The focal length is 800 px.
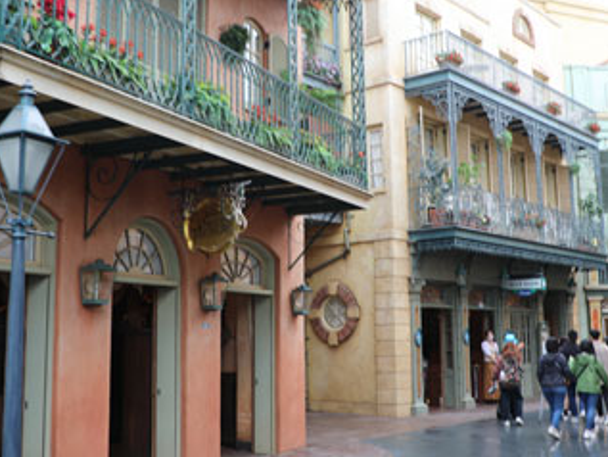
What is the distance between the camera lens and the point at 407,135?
17681 millimetres

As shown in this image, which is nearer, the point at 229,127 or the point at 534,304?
the point at 229,127

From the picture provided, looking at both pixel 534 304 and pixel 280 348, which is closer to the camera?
pixel 280 348

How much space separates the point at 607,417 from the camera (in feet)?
49.4

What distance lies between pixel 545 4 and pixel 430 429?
2012cm

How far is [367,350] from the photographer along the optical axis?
56.1 feet

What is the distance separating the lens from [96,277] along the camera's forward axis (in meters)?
8.24

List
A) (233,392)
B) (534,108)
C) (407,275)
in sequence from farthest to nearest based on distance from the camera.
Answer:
1. (534,108)
2. (407,275)
3. (233,392)

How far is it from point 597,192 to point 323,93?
1604cm

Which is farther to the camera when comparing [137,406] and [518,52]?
[518,52]

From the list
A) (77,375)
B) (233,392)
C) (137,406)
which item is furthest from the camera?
(233,392)

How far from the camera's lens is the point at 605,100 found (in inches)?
1048

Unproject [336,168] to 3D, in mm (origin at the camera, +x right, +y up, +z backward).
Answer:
(461, 861, -11315)

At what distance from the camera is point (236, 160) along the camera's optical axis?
8816 millimetres

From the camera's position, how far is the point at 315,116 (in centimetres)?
1135

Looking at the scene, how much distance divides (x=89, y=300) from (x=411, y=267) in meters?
10.0

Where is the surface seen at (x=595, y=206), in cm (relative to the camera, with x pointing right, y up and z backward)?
(839, 64, -2317)

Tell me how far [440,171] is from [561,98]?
24.9ft

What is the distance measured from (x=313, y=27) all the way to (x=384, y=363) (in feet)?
24.9

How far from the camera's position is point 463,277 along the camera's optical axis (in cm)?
1844

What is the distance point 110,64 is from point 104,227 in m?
2.19

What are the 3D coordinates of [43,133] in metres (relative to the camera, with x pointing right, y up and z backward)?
(-1.42, 0.52, -4.28)

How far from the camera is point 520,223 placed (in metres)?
19.5
